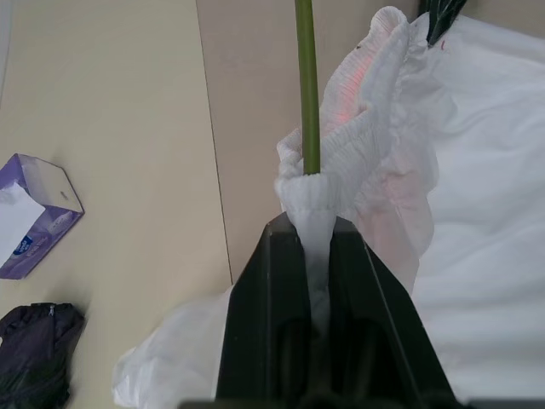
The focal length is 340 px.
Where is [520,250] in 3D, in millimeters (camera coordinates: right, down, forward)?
(150, 27, 199)

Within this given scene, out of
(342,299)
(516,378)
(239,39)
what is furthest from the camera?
(239,39)

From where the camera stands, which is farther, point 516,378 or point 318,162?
point 516,378

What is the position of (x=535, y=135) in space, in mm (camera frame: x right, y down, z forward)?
(169, -46, 212)

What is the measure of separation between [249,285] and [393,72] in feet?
0.33

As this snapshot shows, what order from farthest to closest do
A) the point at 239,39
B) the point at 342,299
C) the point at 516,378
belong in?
the point at 239,39, the point at 516,378, the point at 342,299

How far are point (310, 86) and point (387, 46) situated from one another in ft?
0.22

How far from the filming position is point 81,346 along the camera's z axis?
13.08 inches

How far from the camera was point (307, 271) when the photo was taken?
0.235 ft

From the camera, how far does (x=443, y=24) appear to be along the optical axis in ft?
0.80

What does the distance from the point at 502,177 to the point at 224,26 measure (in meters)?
0.31

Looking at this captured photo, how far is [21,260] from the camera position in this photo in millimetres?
383

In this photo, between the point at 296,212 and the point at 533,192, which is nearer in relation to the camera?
the point at 296,212

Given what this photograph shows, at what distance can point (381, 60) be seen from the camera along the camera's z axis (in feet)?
0.40

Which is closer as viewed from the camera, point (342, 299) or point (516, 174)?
point (342, 299)

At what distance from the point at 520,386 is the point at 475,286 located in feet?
0.18

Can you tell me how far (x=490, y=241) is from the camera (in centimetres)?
20.6

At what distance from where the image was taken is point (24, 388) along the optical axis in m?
0.30

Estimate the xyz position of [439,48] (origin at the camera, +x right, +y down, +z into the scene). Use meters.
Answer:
(0.125, -0.117, 0.245)

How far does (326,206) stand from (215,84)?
0.31m

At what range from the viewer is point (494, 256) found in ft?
0.67

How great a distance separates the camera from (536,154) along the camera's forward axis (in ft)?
0.68

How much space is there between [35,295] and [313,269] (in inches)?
16.86
